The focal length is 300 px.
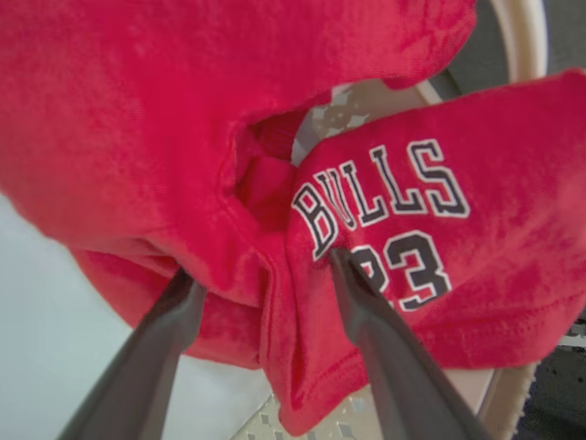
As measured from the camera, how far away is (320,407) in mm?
111

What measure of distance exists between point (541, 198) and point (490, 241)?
1.8 centimetres

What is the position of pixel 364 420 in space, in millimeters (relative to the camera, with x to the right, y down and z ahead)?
(30, 83, 121)

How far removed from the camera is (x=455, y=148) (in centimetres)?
9.7

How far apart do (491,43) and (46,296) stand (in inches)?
12.55

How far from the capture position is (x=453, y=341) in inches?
4.35

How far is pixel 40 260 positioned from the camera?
0.107 meters

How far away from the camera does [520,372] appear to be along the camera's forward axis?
0.103m

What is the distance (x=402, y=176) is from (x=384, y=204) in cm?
1.1

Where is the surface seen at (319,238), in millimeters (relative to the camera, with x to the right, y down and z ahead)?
(9, 6, 101)

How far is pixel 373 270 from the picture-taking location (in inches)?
4.07

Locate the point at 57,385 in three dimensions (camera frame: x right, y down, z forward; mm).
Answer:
(-99, 70, 111)

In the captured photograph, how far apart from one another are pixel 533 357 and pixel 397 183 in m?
0.075

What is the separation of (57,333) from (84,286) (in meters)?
0.022

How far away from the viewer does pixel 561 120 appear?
8.9 cm

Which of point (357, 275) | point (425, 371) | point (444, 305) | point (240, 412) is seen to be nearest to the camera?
point (425, 371)

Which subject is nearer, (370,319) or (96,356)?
(370,319)

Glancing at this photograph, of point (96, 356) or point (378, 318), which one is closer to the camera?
point (378, 318)

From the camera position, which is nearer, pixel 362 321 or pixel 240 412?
pixel 362 321

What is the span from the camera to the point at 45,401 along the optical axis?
4.27 inches

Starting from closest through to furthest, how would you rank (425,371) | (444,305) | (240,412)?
1. (425,371)
2. (444,305)
3. (240,412)

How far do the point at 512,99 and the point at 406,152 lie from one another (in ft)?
0.107

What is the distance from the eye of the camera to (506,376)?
0.341ft
